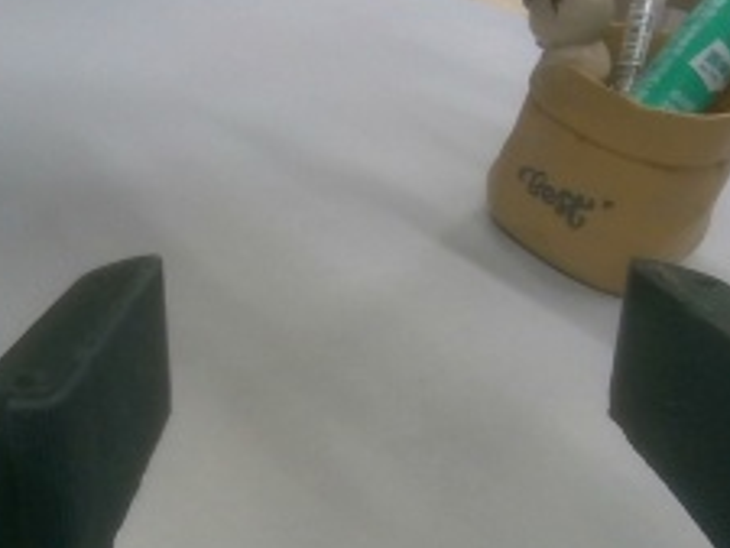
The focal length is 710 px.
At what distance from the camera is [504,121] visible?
1.242 ft

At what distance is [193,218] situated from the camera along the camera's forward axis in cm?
28.4

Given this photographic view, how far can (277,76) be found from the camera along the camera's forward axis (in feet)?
1.29

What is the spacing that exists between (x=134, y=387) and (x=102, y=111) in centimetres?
30.0

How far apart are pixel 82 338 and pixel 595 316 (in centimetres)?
22.3

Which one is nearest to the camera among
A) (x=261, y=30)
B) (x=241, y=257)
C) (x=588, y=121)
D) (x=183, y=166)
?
(x=588, y=121)

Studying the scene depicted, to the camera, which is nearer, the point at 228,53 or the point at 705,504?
the point at 705,504

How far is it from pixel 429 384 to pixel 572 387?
0.05 meters

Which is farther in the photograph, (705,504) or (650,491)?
(650,491)

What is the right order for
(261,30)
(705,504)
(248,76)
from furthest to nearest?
(261,30), (248,76), (705,504)

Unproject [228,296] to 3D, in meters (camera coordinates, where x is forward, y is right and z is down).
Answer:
(0.251, -0.049, 0.008)

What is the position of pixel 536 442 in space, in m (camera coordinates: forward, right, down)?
(0.216, 0.051, 0.051)

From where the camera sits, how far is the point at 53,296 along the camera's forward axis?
241mm

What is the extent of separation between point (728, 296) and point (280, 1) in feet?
1.49

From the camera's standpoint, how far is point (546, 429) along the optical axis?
8.70 inches

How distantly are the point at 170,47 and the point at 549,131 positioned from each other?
253 mm

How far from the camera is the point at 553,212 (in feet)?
0.88

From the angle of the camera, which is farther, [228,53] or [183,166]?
[228,53]

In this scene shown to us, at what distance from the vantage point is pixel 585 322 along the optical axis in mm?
261

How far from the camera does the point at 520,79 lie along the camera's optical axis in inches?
16.64

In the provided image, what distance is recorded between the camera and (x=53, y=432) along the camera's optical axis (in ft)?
0.21

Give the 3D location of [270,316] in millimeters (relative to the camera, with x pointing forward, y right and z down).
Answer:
(246, -33, 15)

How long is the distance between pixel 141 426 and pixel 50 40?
1.281 feet
